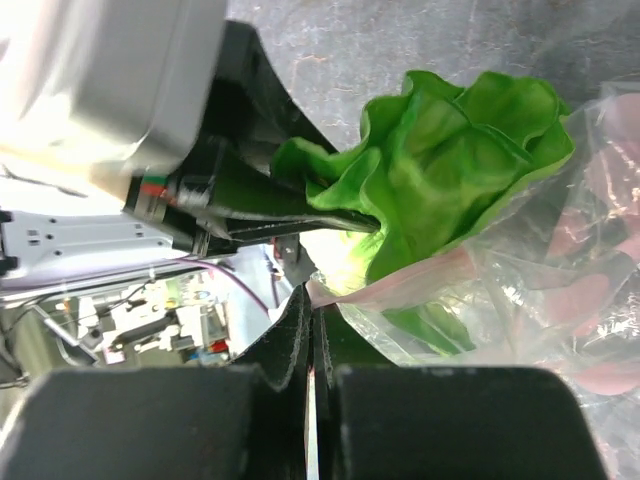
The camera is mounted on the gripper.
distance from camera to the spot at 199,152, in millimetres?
120
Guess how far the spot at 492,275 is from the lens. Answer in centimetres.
20.4
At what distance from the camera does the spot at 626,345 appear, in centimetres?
18.8
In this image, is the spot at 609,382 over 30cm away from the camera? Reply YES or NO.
NO.
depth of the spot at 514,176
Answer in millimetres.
151
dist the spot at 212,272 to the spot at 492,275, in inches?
32.9
